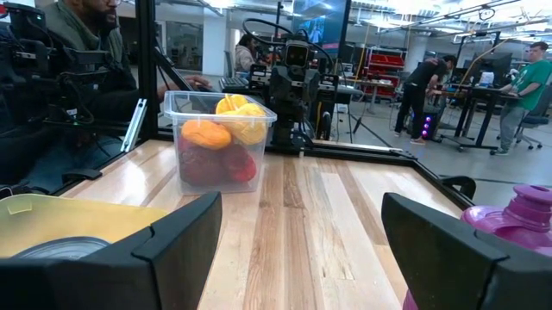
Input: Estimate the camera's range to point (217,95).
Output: 62.3 cm
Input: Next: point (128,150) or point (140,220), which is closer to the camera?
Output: point (140,220)
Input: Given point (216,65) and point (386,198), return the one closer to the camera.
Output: point (386,198)
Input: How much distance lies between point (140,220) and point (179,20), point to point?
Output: 483.0 cm
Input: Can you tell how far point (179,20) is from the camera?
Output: 439.1 cm
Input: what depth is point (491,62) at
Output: 405.4 cm
